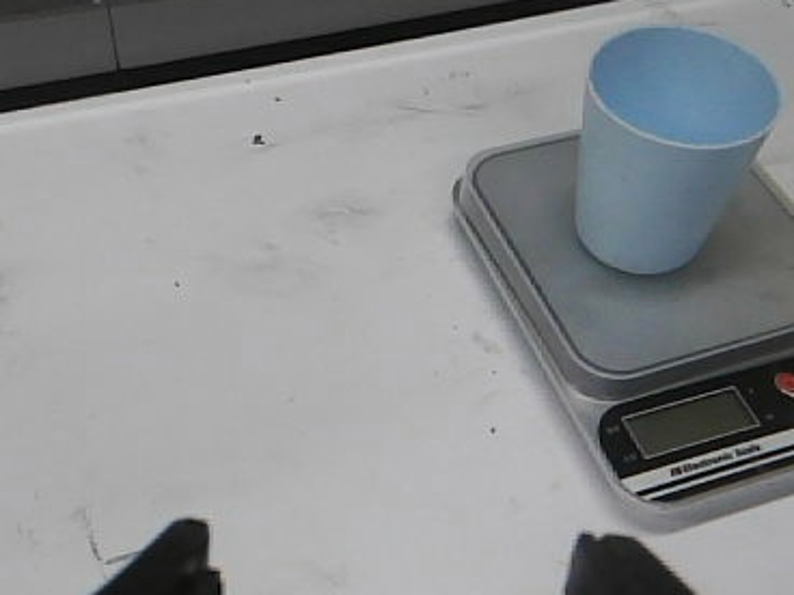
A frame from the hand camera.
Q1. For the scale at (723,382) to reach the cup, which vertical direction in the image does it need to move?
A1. up

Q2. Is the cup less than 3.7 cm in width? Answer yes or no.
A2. no

